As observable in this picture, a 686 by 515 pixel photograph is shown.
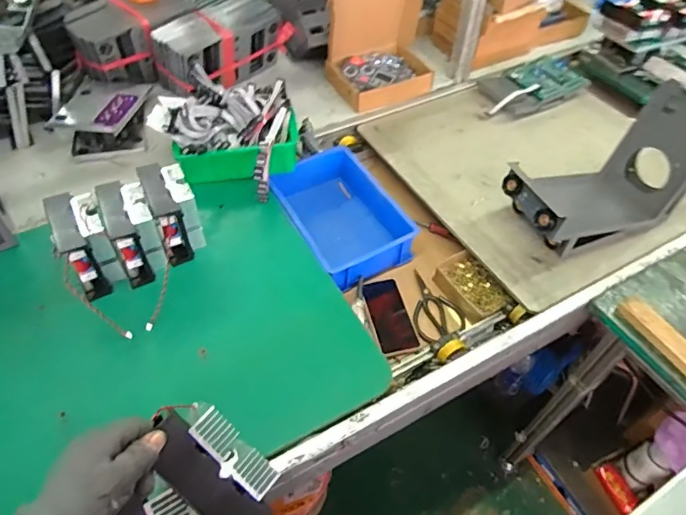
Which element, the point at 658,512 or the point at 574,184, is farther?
the point at 574,184

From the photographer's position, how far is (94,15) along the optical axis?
116.1 centimetres

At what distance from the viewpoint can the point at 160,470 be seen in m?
0.412

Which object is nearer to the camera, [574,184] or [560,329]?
[560,329]

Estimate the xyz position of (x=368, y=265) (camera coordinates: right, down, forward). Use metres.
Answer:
(0.048, 0.014, 0.893)

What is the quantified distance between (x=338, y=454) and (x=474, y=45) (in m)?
0.979

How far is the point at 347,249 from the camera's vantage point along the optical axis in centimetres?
95.2

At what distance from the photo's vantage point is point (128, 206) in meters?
0.759

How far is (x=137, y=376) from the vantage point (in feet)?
2.334

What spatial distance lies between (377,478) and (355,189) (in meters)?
0.794

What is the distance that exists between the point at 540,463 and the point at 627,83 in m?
1.034

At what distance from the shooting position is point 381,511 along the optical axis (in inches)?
50.03

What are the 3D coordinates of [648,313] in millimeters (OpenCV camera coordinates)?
(481, 88, 758)

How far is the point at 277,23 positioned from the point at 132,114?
0.419m

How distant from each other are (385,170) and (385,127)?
103 mm

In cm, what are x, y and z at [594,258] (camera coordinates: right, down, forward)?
(45.3, 0.2, 86.6)

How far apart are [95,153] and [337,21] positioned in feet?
1.991

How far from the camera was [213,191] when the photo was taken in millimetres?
937

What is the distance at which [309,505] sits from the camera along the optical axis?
3.662 ft

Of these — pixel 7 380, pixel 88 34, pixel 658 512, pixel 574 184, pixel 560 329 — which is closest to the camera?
pixel 658 512

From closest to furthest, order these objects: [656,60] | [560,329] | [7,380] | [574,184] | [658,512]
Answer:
[658,512] < [7,380] < [560,329] < [574,184] < [656,60]

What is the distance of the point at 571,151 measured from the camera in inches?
40.97

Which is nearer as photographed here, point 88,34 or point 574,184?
point 574,184
